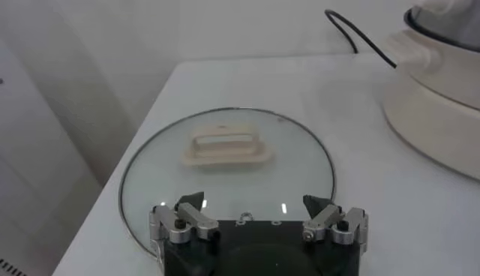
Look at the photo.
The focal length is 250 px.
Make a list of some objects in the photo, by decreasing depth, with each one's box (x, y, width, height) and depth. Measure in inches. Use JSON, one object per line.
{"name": "glass pot lid", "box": [118, 108, 217, 148], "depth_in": 13.3}
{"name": "glass pot lid", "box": [404, 0, 76, 52], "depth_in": 10.0}

